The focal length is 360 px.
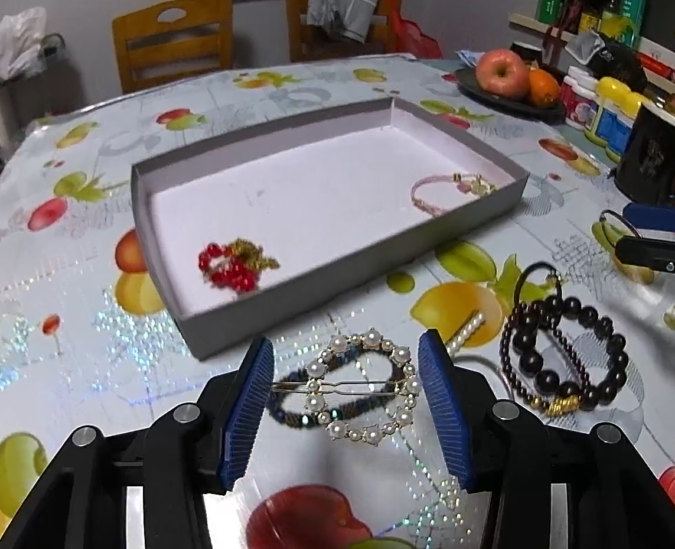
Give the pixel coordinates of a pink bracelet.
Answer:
(446, 194)

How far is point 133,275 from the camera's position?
231 millimetres

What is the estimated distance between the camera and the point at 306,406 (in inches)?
6.86

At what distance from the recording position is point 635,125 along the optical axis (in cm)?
29.6

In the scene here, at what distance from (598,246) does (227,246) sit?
1.028ft

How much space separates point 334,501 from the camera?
0.142 meters

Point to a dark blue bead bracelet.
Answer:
[289,409]

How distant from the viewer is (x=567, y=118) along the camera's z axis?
1.591ft

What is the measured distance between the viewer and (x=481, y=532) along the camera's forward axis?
127 mm

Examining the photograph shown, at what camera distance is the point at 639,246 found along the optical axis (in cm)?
16.0

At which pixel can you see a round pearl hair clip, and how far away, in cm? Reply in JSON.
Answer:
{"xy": [364, 387], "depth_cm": 18.3}

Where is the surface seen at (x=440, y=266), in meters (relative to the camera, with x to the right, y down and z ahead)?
(0.072, -0.005, 0.247)

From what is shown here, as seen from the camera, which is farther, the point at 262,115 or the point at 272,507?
the point at 262,115

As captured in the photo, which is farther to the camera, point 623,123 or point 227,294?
point 623,123

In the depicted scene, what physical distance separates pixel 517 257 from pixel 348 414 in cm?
17.7

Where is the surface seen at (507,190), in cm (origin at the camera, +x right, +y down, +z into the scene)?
(13.5, -6.5, 26.0)

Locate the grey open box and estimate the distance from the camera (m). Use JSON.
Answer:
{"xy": [348, 270], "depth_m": 0.211}

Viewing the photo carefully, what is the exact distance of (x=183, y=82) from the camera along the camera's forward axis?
537mm

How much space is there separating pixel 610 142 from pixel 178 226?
0.577m

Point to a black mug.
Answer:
(655, 158)

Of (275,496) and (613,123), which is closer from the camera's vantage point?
(275,496)

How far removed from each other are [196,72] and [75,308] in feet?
3.711
